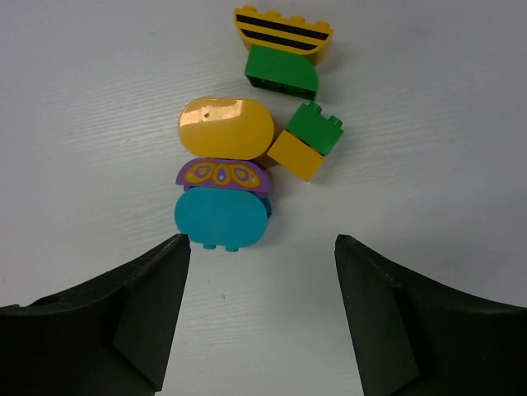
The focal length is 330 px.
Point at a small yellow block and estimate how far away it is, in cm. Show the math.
Location: (290, 152)
Endpoints: (275, 142), (316, 170)
Span in pixels = sqrt((316 - 275)^2 + (170 - 142)^2) = 50 px
Actual span ≈ 3.1 cm
Distance from the camera = focal length * actual span / span in pixels = 330 * 3.1 / 50 = 20.5 cm
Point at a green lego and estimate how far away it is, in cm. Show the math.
Location: (319, 131)
Endpoints: (295, 112), (336, 141)
Span in pixels = sqrt((336 - 295)^2 + (141 - 112)^2) = 50 px
Actual span ≈ 3.1 cm
Distance from the camera = focal length * actual span / span in pixels = 330 * 3.1 / 50 = 20.5 cm
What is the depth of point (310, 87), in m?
0.196
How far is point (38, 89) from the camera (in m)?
0.254
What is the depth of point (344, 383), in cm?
24.4
